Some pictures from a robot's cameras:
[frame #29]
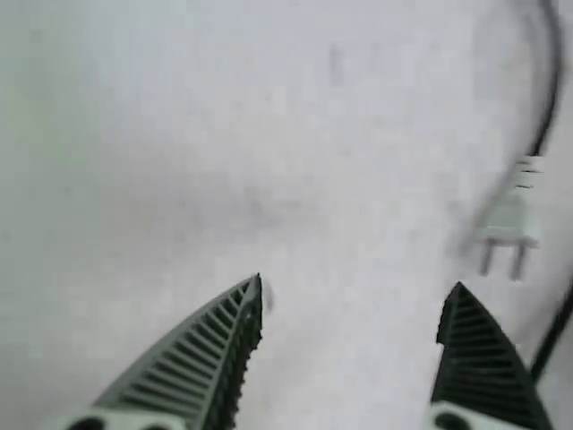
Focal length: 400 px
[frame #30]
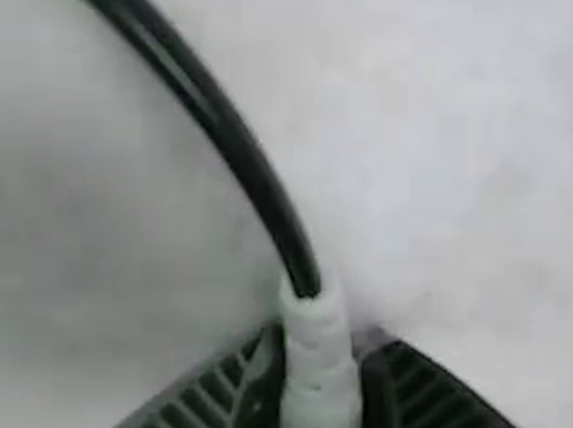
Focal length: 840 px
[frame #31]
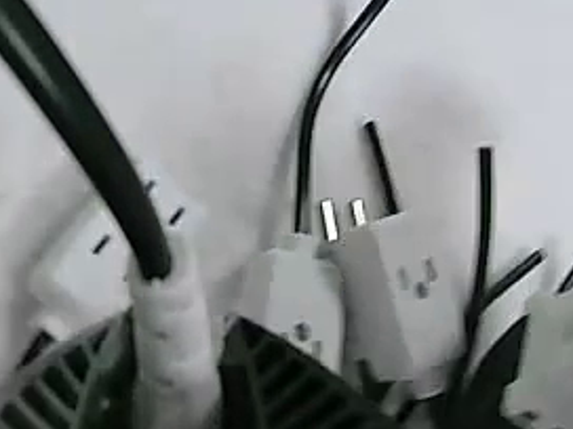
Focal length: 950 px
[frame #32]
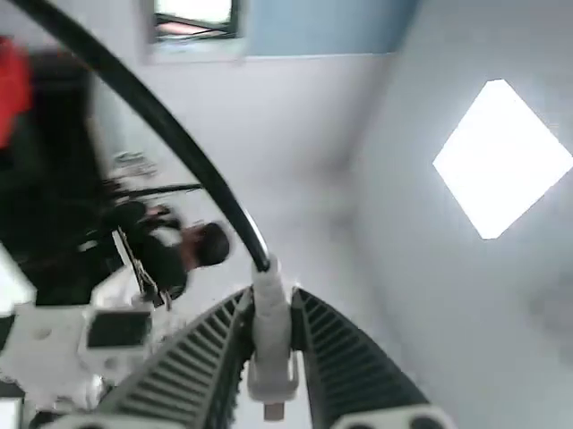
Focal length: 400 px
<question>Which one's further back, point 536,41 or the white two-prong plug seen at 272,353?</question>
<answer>Point 536,41</answer>
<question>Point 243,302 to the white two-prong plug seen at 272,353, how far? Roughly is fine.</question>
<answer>18 millimetres</answer>
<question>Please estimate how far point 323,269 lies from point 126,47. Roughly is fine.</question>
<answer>2044 millimetres</answer>
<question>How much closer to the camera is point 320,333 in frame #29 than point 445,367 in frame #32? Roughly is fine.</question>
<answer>2292 millimetres</answer>
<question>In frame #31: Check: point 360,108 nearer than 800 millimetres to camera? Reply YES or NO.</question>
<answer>YES</answer>
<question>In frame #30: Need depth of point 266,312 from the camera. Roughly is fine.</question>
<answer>132 millimetres</answer>
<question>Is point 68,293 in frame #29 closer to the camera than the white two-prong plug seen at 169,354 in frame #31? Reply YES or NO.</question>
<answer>NO</answer>
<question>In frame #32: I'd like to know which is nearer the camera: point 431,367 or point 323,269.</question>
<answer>Point 431,367</answer>
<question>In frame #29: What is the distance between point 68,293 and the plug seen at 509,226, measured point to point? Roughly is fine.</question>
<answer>205 millimetres</answer>
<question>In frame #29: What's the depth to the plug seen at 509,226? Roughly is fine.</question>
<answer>177 millimetres</answer>
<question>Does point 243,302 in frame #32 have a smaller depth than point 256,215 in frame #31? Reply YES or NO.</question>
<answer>YES</answer>
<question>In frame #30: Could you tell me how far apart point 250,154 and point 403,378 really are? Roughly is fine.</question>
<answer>40 millimetres</answer>
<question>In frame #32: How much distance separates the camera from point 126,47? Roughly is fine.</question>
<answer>2132 millimetres</answer>
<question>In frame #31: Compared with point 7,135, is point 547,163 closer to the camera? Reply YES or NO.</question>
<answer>NO</answer>
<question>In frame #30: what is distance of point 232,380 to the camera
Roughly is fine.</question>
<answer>117 millimetres</answer>
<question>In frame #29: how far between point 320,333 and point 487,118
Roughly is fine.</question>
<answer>120 millimetres</answer>
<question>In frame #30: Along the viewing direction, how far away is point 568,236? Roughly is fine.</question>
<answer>124 millimetres</answer>
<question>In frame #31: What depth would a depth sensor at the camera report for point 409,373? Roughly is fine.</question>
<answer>295 millimetres</answer>
